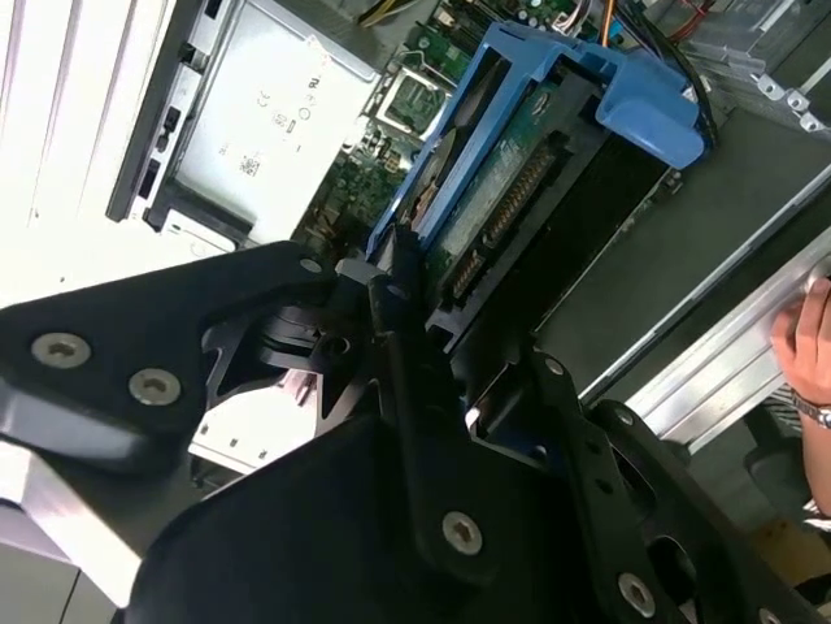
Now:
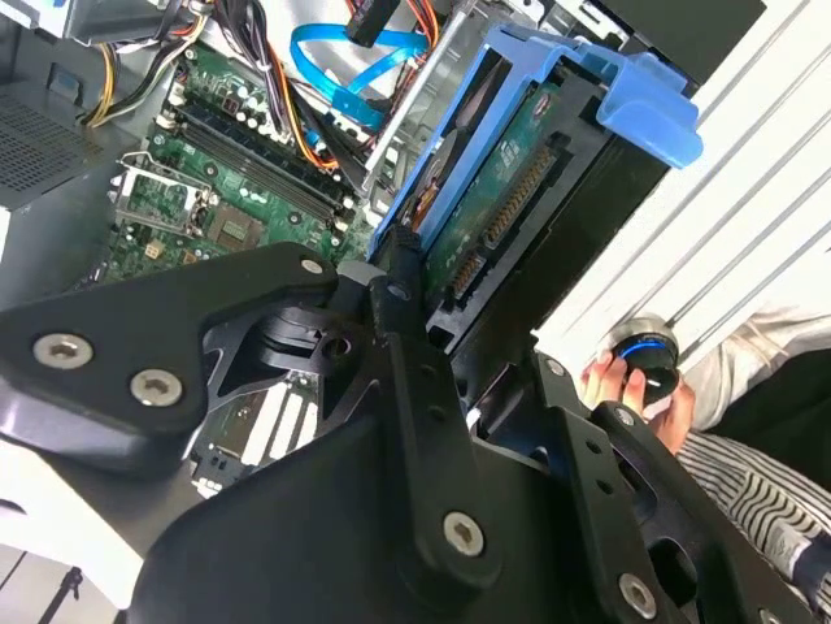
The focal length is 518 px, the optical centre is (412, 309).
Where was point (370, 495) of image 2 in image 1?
on the gripper
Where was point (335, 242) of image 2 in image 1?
hidden
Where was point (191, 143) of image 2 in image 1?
[462, 44]
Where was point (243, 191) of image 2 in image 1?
hidden
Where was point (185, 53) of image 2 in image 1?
out of view
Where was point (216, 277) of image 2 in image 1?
on the gripper
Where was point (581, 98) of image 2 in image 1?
moved
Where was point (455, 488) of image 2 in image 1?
on the gripper
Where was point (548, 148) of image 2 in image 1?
moved
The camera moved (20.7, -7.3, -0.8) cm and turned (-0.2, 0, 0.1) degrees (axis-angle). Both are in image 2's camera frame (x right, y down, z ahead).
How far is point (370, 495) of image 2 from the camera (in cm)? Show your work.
Same point in image 1: it moves with the camera, so can't triangulate
Depth by eye ~ 7.1 cm
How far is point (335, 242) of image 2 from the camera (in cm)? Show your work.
Same point in image 1: hidden, so can't triangulate
Depth by eye ~ 43.8 cm
